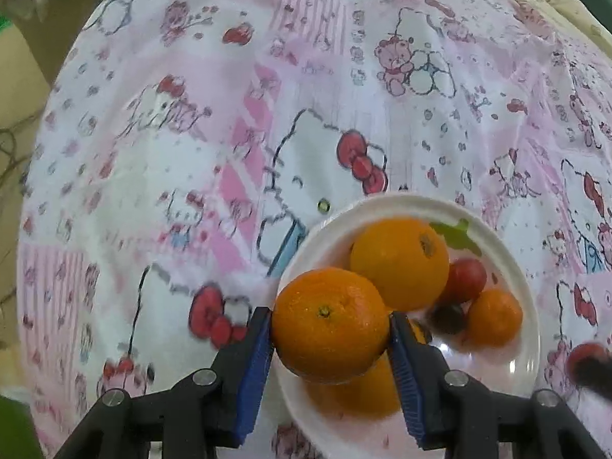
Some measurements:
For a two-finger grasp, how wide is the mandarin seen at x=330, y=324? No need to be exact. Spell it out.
Four centimetres.
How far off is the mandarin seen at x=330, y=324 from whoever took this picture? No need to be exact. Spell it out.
Ten centimetres.
